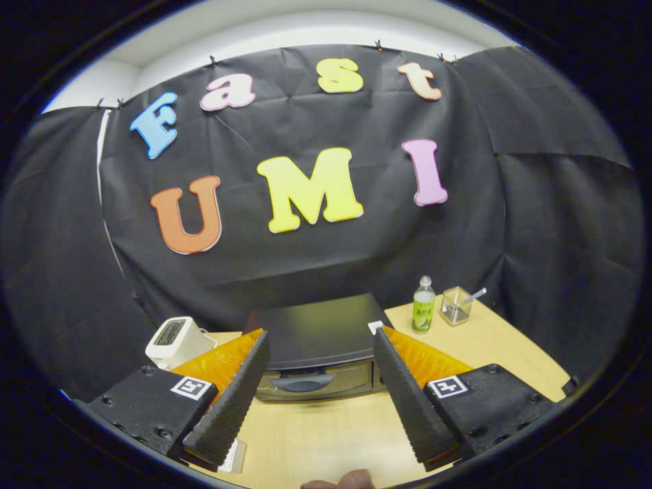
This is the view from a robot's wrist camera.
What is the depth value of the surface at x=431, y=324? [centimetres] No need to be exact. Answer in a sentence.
From the lens, the surface at x=431, y=324 is about 61 cm away.

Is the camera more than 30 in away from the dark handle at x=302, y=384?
no

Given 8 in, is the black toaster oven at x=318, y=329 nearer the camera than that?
no

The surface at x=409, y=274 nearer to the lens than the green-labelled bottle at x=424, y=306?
no

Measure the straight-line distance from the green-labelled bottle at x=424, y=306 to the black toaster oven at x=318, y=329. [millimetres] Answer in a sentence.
The estimated distance from the black toaster oven at x=318, y=329 to the green-labelled bottle at x=424, y=306 is 297 mm.

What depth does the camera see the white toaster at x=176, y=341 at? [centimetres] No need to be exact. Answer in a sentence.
The camera sees the white toaster at x=176, y=341 at a depth of 42 cm.

